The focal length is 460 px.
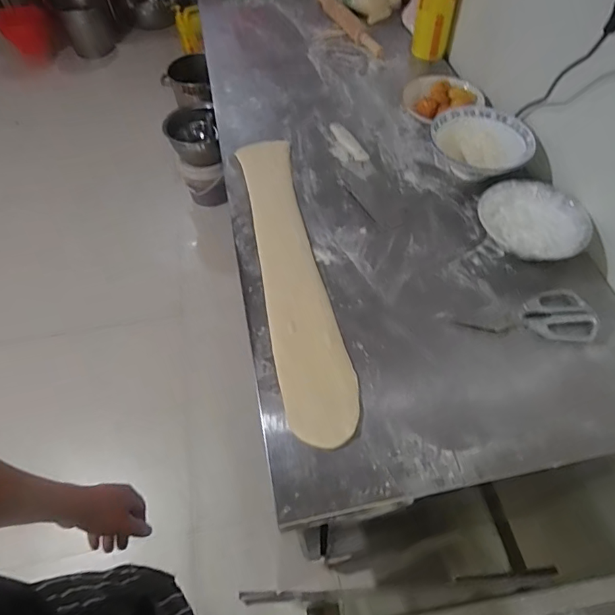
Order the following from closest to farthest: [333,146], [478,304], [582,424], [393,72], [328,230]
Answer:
1. [582,424]
2. [478,304]
3. [328,230]
4. [333,146]
5. [393,72]

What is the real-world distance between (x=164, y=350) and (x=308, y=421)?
1.17 m

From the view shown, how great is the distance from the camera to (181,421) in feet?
5.28

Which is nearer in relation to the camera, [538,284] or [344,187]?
[538,284]

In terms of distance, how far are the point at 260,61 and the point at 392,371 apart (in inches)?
35.43

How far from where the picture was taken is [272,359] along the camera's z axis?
0.69 metres

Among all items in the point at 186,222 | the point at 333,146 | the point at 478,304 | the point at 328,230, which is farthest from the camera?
the point at 186,222

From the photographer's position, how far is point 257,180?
2.967 feet

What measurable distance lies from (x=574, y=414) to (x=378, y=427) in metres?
0.27

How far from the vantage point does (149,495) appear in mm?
1448

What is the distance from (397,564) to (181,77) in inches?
81.12

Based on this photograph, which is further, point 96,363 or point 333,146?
point 96,363

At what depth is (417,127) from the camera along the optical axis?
0.99m

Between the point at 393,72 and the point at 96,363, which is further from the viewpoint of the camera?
the point at 96,363

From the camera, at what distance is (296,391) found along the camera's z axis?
662 mm

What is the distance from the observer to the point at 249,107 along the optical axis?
107.0 cm

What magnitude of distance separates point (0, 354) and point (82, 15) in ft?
5.29

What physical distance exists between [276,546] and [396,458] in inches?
36.39

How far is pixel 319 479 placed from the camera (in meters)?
0.59

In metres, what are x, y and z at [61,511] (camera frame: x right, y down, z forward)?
(-0.279, 0.231, 0.517)

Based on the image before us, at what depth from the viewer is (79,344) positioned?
5.352ft

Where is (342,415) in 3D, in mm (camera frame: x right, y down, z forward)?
(49, 151, 638)

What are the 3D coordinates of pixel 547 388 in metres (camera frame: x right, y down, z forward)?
(0.340, 0.114, 0.649)
